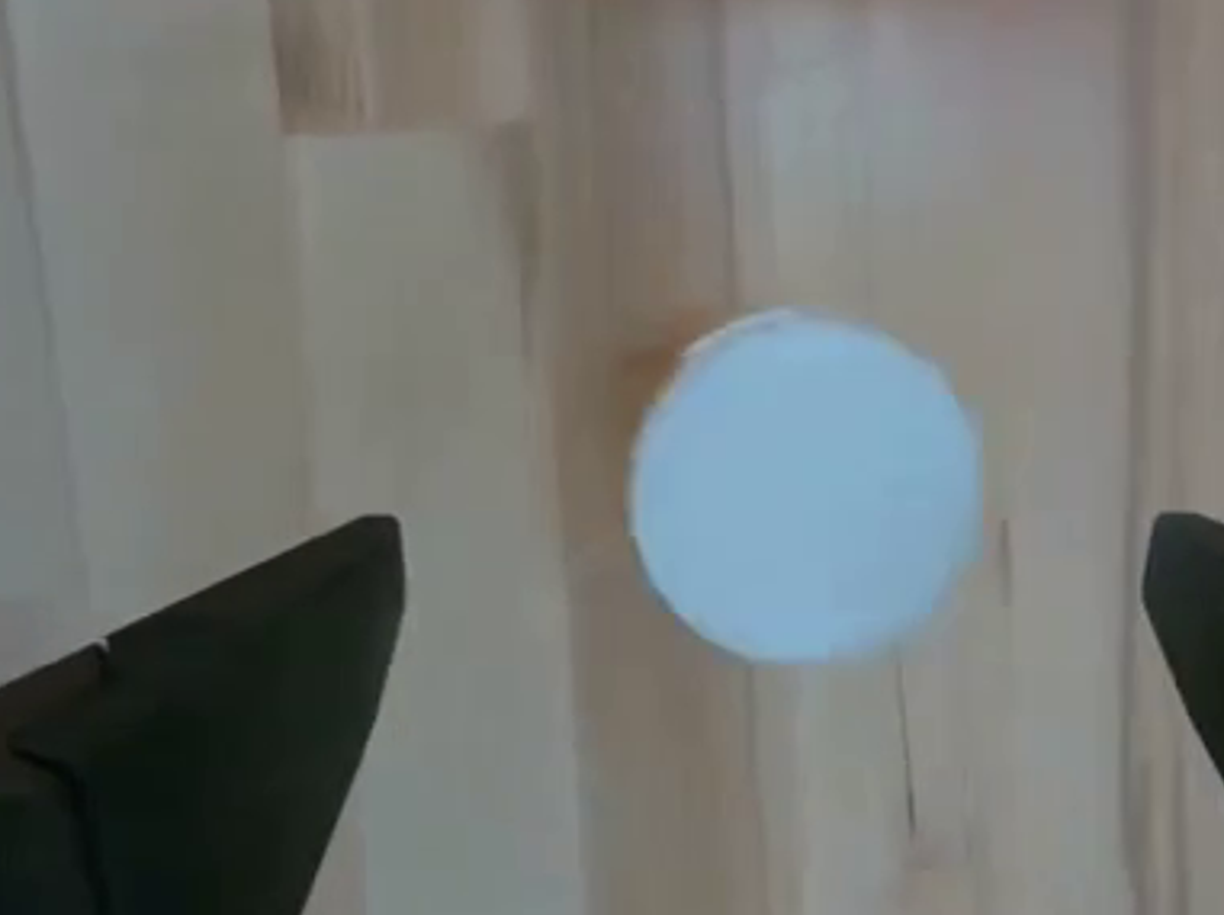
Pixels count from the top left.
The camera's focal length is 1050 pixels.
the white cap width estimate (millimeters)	44
